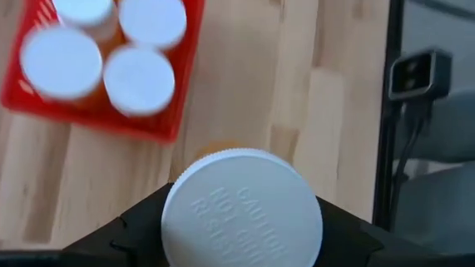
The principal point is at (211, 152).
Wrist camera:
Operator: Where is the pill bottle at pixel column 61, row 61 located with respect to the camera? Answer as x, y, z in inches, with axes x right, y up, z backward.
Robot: (-3.6, 2.2, -6.4)
